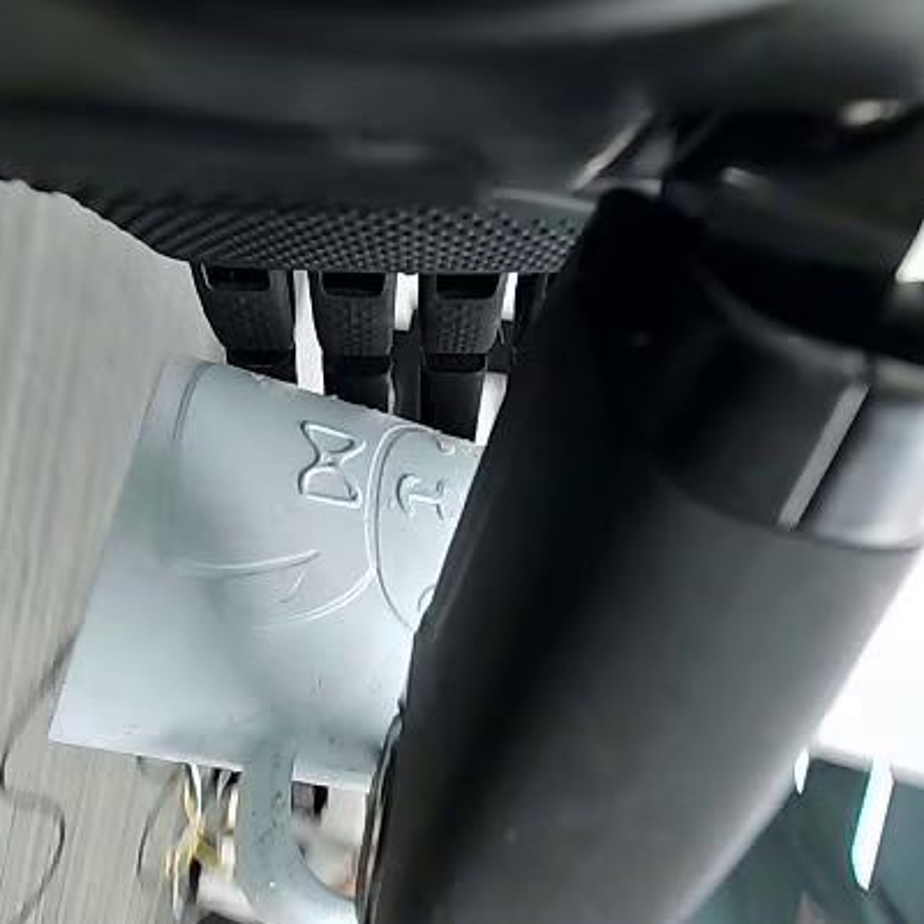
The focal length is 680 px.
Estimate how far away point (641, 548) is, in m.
0.042
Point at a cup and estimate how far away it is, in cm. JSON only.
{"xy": [255, 580], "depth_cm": 10.9}
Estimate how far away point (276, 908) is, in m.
0.099
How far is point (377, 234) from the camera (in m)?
0.083
